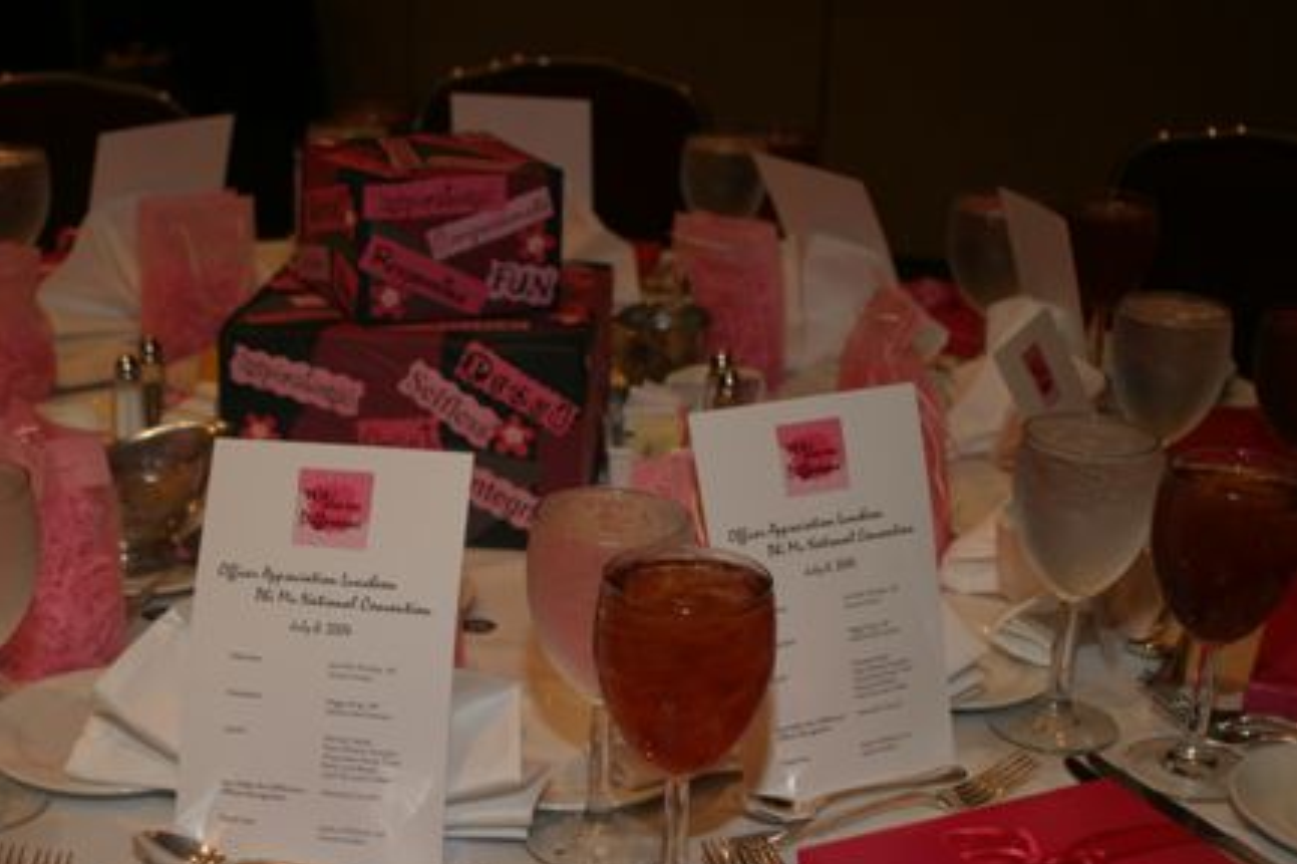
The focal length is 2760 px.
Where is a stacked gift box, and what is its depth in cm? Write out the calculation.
Location: (431, 323)
Edges: (302, 224), (600, 447)
Span in pixels = sqrt((600 - 302)^2 + (447 - 224)^2) = 372 px
True span ≈ 21.9 cm
Depth = focal length * true span / span in pixels = 2760 * 21.9 / 372 = 162.5 cm
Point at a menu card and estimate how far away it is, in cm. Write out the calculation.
Location: (326, 654)
Edges: (311, 862), (338, 447)
Span in pixels = sqrt((338 - 311)^2 + (862 - 447)^2) = 416 px
True span ≈ 19.0 cm
Depth = focal length * true span / span in pixels = 2760 * 19.0 / 416 = 126.1 cm
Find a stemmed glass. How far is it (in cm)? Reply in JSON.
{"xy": [570, 651], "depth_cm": 126.3}
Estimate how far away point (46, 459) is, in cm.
138.2
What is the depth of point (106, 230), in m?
2.037
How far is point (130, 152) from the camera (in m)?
2.050
